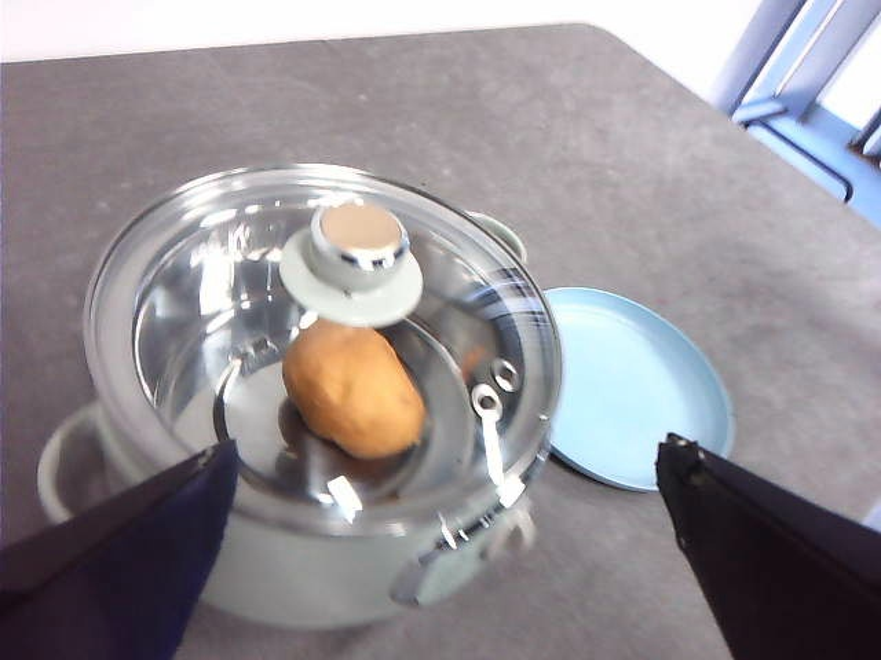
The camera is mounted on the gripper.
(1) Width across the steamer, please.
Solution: 0.22 m
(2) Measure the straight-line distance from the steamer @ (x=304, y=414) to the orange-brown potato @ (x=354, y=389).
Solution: 0.04 m
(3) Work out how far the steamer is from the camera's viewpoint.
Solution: 0.37 m
